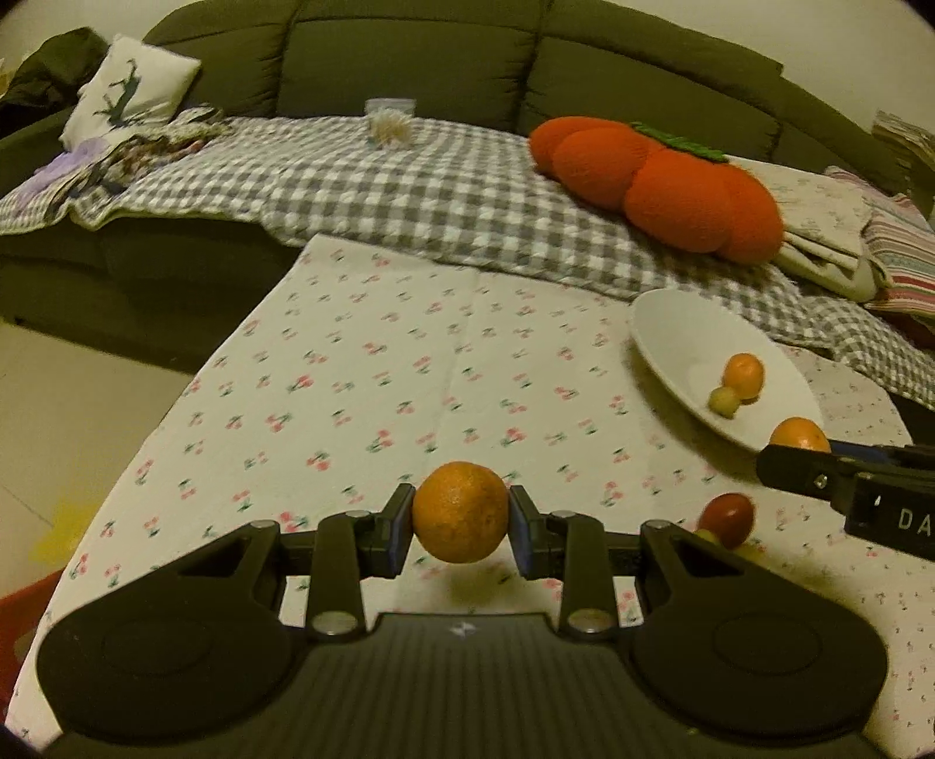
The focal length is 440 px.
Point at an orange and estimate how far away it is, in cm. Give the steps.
Pixel: (459, 507)
Opposite edges: (460, 461), (460, 563)
Size in the image = 563 - 461 = 102 px
Physical size ~ 3.4 cm
Depth = focal length * physical size / size in the image = 440 * 3.4 / 102 = 14.7 cm
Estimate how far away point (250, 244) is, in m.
0.464
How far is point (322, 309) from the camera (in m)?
0.370
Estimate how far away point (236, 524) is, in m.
0.218
